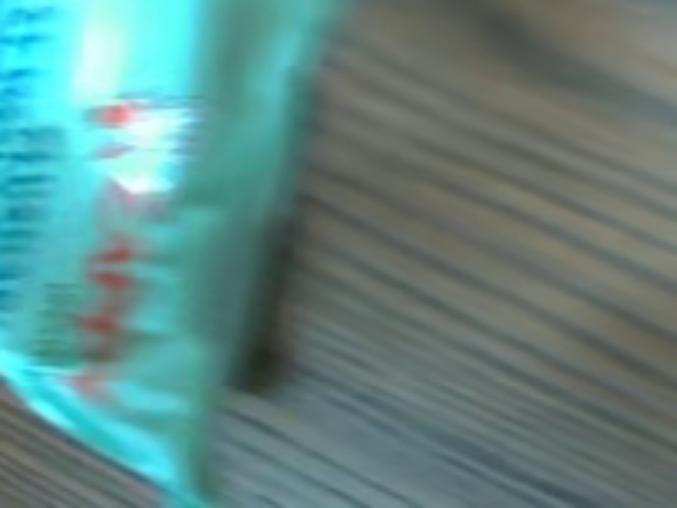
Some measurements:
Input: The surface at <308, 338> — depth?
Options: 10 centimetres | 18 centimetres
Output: 18 centimetres
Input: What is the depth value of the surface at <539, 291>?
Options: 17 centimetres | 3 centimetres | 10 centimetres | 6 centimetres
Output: 17 centimetres
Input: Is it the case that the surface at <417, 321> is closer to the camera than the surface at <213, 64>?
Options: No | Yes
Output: No
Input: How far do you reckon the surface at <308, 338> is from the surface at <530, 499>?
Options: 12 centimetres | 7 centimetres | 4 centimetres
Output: 4 centimetres
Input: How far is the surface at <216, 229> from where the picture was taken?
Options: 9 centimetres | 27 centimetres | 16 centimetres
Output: 16 centimetres
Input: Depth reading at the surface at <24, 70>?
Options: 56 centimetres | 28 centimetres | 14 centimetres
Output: 14 centimetres
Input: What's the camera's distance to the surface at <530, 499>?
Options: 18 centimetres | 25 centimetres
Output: 18 centimetres
